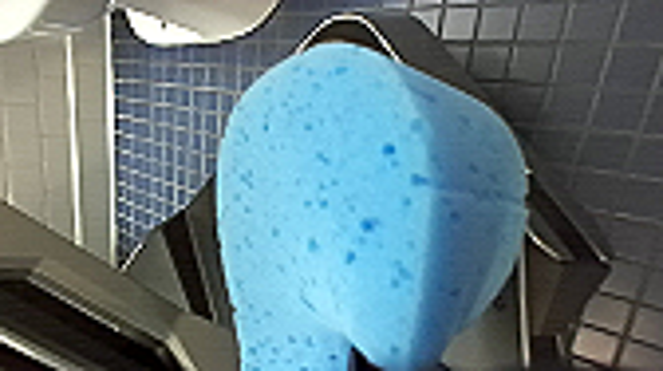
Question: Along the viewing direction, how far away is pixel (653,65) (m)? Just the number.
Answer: 0.40

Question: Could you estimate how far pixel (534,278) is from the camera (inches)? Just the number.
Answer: 9

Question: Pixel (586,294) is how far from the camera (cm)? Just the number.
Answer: 28

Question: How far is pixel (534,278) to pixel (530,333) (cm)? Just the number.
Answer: 4

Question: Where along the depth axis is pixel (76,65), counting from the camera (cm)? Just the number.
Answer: 95

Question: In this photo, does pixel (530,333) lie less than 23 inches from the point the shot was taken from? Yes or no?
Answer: Yes

